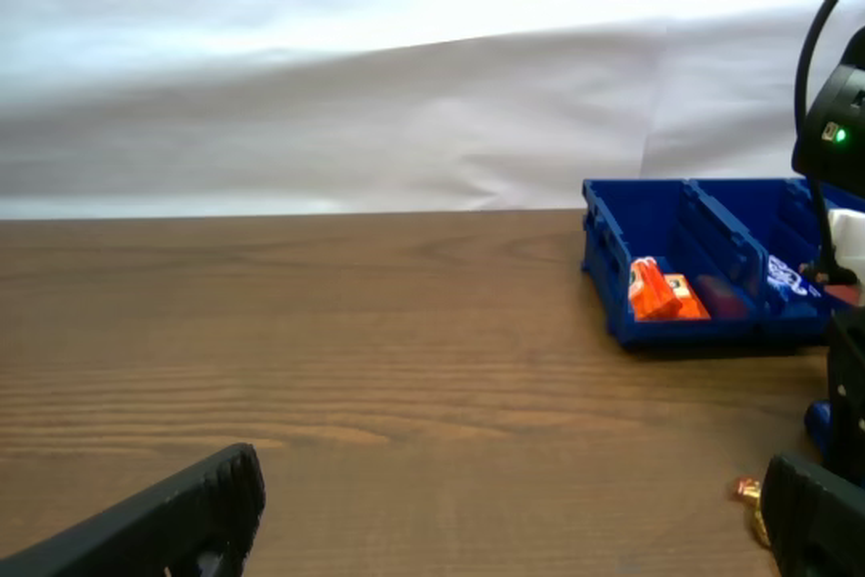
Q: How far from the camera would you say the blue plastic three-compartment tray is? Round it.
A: About 0.41 meters
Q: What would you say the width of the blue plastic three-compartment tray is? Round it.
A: About 0.19 meters
